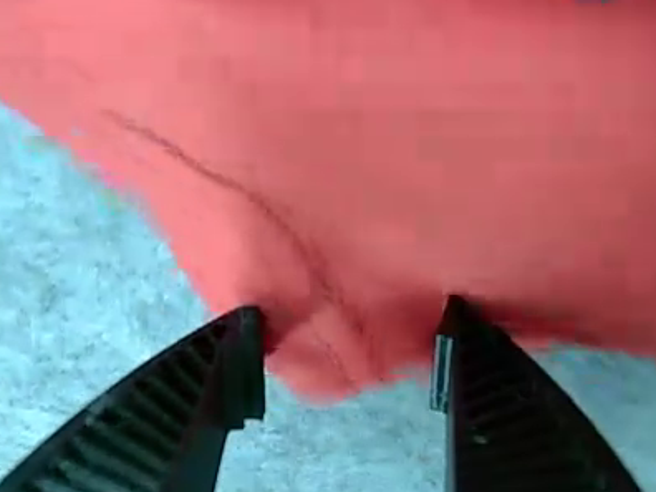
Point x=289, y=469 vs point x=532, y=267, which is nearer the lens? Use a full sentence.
When point x=289, y=469 and point x=532, y=267 are compared by distance to the camera, the closer is point x=532, y=267.
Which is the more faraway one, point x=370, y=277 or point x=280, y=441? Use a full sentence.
Comparing point x=280, y=441 and point x=370, y=277, the more distant object is point x=280, y=441.
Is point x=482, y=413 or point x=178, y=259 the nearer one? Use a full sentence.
Point x=482, y=413 and point x=178, y=259 differ in depth, and the closer of them is point x=482, y=413.
